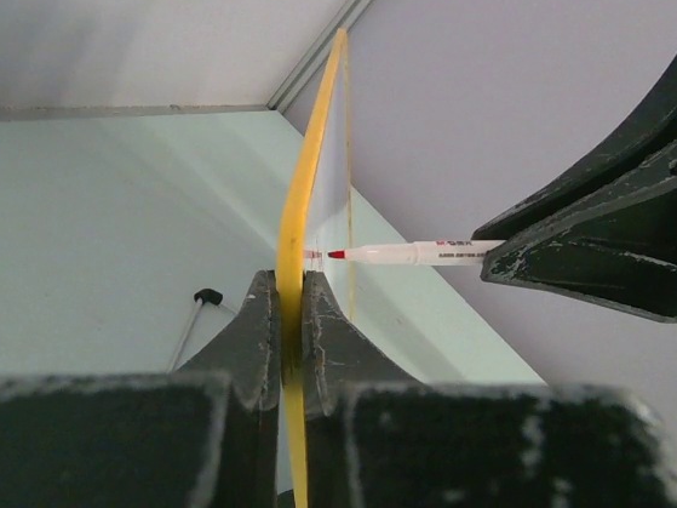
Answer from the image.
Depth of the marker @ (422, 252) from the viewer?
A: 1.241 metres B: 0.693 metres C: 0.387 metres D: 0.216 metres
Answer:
D
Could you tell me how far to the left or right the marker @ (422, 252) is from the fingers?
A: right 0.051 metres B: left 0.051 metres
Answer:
A
